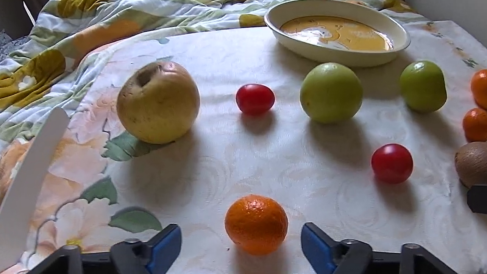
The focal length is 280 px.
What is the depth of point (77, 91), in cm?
66.6
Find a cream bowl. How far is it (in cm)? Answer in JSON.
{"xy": [311, 7], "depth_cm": 38.5}
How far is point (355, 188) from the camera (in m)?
0.195
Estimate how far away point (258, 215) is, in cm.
15.4
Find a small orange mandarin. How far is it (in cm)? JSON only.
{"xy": [255, 221], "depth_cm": 15.3}
